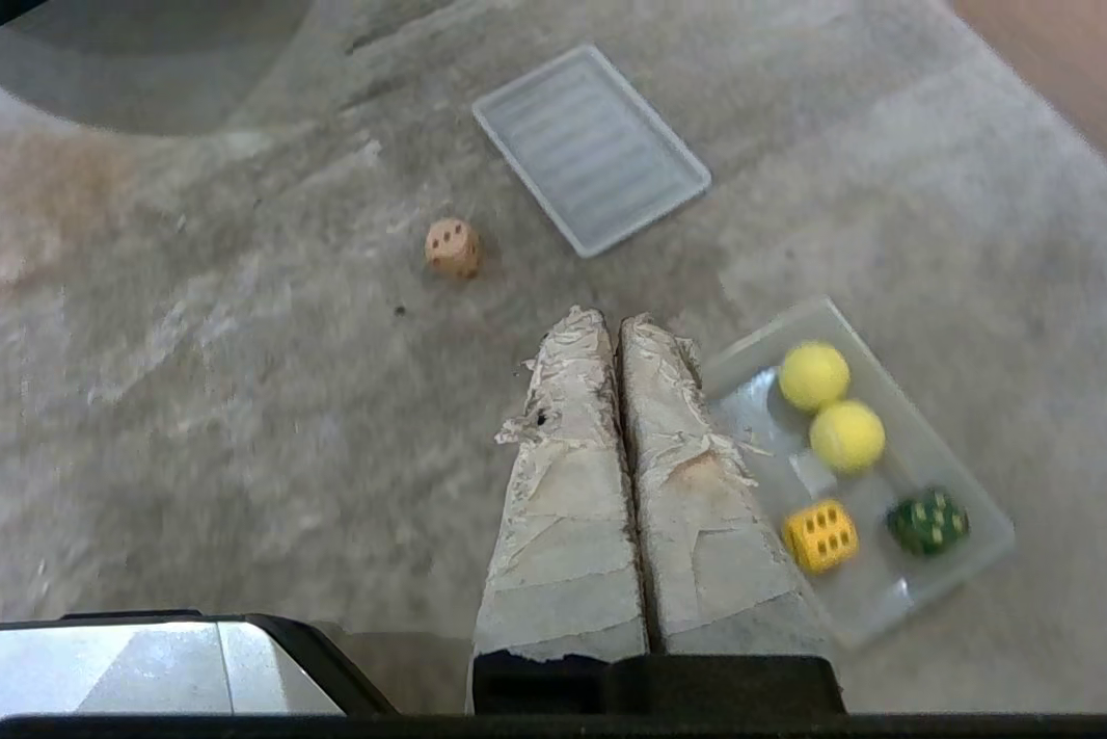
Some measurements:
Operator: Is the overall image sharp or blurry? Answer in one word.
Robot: Blurry
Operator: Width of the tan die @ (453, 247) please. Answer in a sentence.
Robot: The physical width of the tan die @ (453, 247) comes out to 5.9 centimetres.
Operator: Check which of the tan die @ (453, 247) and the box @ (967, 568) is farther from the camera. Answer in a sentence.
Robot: Between the box @ (967, 568) and the tan die @ (453, 247), the one that lies farther from the camera is the tan die.
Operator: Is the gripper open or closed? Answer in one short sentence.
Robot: The gripper is closed.
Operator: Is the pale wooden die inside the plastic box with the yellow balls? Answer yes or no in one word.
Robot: No
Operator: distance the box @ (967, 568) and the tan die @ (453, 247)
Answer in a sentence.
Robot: The distance of the box @ (967, 568) from the tan die @ (453, 247) is about 58.7 centimetres.
